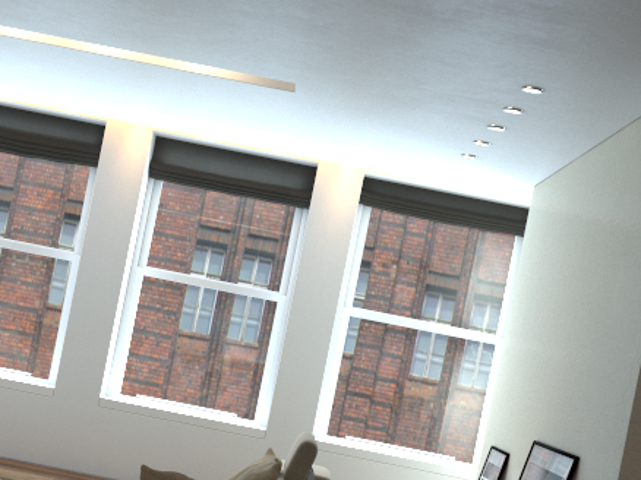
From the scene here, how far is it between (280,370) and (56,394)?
1922mm

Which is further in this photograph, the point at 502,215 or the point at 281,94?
the point at 502,215

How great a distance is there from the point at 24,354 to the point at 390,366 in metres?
3.22

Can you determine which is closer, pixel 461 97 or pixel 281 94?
pixel 461 97

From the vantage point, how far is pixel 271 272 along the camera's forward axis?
1144 centimetres

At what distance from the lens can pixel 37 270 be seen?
37.2 ft

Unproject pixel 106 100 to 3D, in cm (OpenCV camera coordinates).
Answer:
(-165, -107, 1004)

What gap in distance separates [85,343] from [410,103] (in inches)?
169

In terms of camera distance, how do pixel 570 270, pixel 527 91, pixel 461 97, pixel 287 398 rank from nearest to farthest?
pixel 527 91 < pixel 461 97 < pixel 570 270 < pixel 287 398

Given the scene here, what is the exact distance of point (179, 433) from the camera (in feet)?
35.9

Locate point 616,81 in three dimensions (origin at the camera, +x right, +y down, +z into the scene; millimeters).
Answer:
(1448, -770, 6495)

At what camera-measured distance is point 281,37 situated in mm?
6921

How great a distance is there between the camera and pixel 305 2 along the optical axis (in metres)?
6.15

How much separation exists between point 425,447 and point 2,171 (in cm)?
444

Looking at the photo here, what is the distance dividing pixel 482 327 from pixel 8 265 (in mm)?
4206

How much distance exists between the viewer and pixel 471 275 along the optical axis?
1148cm

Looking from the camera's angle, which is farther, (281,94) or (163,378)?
(163,378)

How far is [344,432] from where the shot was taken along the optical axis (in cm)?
1130

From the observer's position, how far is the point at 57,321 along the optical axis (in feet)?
37.1

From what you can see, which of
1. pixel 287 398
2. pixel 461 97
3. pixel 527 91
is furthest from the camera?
pixel 287 398

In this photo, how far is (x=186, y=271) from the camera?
37.5 feet

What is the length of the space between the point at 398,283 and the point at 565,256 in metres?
3.22

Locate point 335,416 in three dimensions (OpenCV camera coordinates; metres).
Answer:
(0.14, 1.55, 11.32)
